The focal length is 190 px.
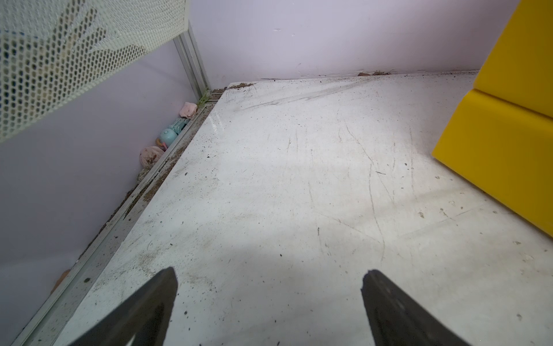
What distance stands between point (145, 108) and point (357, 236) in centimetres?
37.1

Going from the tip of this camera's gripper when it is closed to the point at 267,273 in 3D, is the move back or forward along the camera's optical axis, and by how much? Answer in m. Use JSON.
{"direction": "forward", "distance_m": 0.072}

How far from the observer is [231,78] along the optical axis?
1.462 feet

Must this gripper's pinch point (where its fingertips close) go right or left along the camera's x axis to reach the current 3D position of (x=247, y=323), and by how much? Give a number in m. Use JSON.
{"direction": "left", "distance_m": 0.018}

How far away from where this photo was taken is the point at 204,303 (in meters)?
0.159

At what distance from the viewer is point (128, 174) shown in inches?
12.30

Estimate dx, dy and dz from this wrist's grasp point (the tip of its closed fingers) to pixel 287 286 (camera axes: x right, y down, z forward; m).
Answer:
(0.013, 0.038, 0.063)

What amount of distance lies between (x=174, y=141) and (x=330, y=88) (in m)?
0.296

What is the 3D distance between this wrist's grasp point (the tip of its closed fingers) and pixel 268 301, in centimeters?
7.5

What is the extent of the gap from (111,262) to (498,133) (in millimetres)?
362

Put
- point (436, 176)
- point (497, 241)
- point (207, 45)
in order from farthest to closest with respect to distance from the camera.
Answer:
point (207, 45), point (436, 176), point (497, 241)

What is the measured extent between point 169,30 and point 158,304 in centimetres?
23.2

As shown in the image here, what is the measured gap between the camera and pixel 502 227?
0.538ft

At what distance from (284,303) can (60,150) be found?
292mm

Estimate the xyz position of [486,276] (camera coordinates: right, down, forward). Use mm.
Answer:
(160, 74, 145)

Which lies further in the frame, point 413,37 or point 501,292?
point 413,37

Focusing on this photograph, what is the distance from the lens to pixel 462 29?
0.302 m

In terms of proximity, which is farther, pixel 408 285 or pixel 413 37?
pixel 413 37

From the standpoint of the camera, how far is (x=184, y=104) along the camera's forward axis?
0.426 m

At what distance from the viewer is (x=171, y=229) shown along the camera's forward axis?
210 mm

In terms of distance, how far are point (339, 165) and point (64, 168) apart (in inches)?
12.90

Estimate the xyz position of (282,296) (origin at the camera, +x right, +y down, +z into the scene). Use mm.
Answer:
(9, 94, 154)

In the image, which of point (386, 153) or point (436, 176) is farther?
point (386, 153)

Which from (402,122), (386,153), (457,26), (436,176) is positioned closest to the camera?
(436,176)

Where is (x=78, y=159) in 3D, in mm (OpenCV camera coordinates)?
(-243, -12, 244)

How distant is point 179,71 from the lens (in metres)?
0.410

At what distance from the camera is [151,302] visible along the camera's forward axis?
7.4cm
